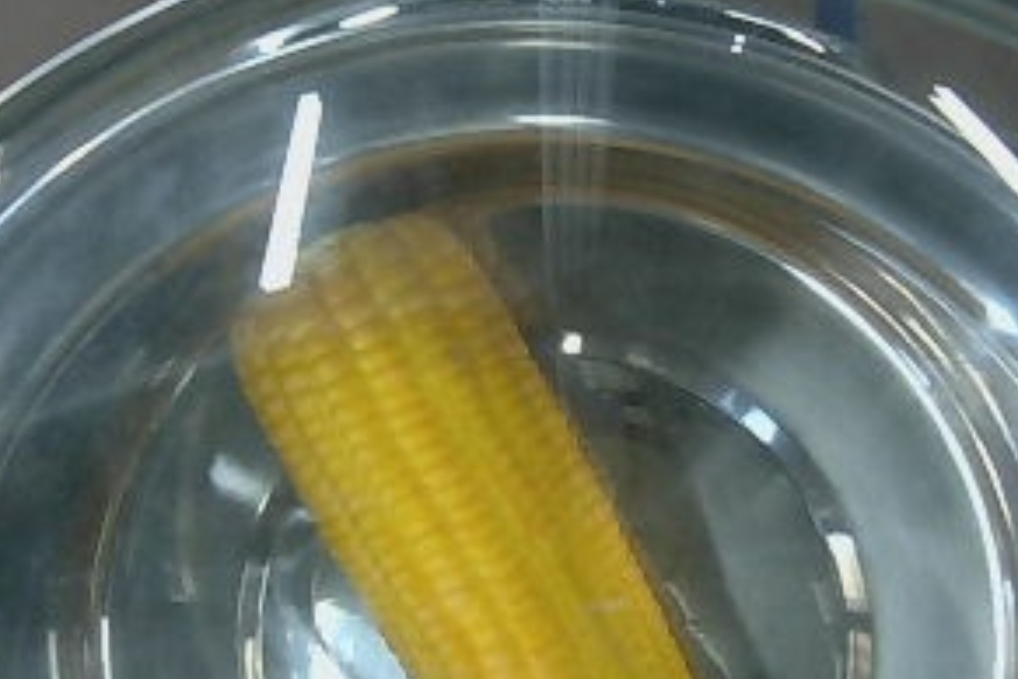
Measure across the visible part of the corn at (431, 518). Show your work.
True size: about 5.0 cm
Edges: (343, 566), (580, 439)
Size in pixels = sqrt((580 - 343)^2 + (566 - 439)^2) = 269 px
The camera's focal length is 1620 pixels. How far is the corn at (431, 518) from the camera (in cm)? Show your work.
Distance = focal length * true size / size in pixels = 1620 * 5.0 / 269 = 30.1 cm
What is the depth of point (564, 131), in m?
0.258
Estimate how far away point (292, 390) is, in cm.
29.2
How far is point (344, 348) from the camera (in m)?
0.287
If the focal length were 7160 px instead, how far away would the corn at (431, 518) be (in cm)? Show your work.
Distance = focal length * true size / size in pixels = 7160 * 5.0 / 269 = 133.1 cm
